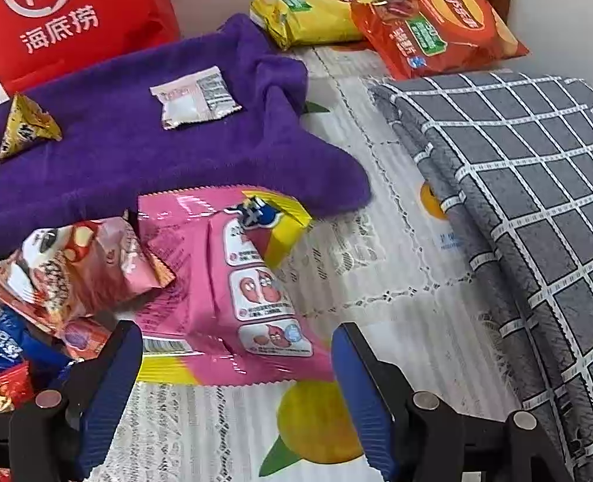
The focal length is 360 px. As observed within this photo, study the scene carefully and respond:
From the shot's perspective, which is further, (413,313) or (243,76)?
(243,76)

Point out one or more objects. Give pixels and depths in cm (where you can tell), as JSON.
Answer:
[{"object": "large pink bag", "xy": [230, 288], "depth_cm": 14.3}, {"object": "grey checked cushion", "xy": [582, 211]}]

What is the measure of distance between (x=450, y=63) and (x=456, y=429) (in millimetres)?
332

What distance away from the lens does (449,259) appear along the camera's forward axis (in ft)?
0.673

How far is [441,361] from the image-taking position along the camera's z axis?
0.563 ft

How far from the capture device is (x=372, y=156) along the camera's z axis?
25.7 cm

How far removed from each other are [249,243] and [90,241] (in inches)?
3.12

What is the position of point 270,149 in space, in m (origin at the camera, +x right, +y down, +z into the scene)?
(-0.014, -0.054, 0.210)

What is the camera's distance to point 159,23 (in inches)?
12.50

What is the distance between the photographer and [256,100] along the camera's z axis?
0.887ft

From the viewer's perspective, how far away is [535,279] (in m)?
0.158

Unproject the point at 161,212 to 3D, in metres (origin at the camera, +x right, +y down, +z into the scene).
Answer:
(-0.075, -0.016, 0.193)

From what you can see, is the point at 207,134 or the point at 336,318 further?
the point at 207,134

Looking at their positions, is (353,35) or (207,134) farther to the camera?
(353,35)

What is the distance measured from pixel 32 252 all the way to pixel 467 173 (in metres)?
0.240

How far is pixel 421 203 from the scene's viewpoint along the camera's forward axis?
0.229 meters

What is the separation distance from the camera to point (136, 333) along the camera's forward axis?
9.9 centimetres

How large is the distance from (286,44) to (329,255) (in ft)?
0.795
